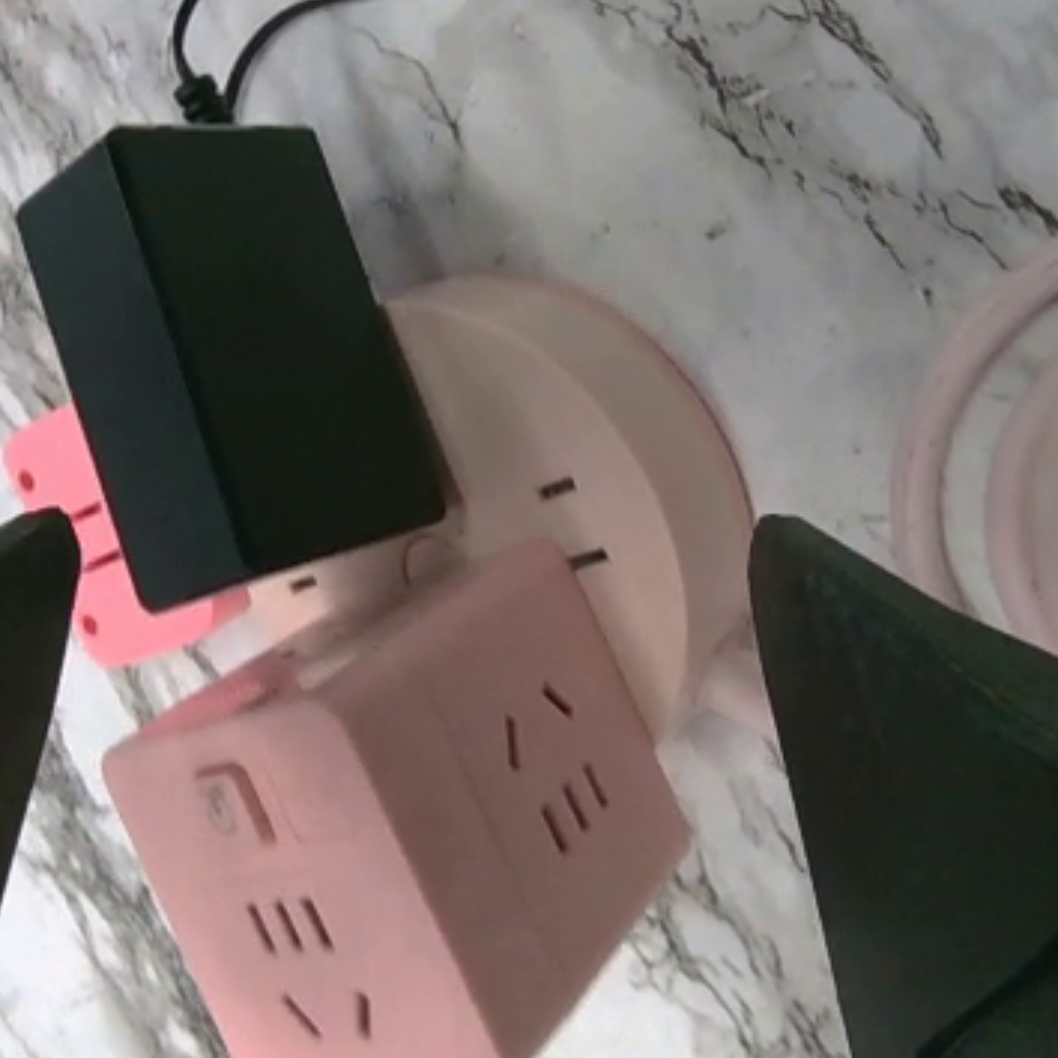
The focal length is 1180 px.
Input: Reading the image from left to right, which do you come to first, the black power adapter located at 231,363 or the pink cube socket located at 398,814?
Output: the black power adapter
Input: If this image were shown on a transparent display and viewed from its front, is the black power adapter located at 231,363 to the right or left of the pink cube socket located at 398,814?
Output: left
